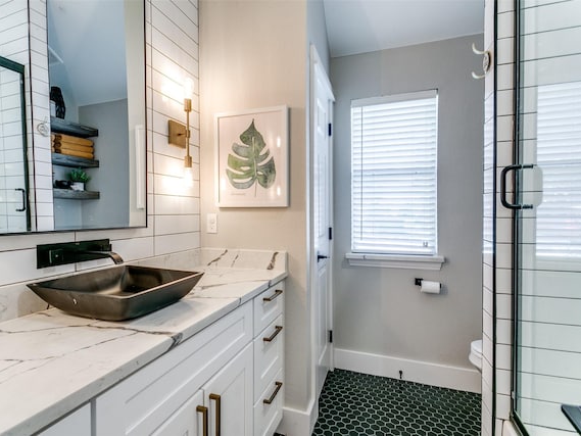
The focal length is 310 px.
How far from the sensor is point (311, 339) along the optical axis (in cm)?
182

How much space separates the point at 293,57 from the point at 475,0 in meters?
1.36

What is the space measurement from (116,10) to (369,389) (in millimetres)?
2725

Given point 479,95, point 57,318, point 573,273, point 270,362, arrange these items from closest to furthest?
point 57,318
point 573,273
point 270,362
point 479,95

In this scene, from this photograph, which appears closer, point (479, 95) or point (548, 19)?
point (548, 19)

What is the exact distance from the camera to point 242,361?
1.28 m

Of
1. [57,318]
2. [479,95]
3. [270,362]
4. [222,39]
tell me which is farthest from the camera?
[479,95]

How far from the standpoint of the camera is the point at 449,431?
189 centimetres

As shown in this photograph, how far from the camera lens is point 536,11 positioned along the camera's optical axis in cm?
126

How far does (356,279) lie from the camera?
8.31 feet

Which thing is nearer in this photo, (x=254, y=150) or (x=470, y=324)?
(x=254, y=150)

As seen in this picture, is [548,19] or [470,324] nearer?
[548,19]

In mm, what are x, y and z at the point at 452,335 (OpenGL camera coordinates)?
(1181, -858, -2355)

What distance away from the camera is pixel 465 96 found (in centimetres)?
228

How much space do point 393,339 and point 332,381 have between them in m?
0.57

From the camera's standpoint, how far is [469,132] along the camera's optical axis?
89.7 inches

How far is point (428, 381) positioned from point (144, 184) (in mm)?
2382

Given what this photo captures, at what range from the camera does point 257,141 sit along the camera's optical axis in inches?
71.6

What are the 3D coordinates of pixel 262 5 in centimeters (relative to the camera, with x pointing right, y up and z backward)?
(-16, 122, -180)

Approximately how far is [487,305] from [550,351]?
0.82 feet

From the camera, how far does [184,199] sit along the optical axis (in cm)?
179

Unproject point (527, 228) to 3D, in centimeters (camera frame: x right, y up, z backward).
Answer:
(94, -4, -130)

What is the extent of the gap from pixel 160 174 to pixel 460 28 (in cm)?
224
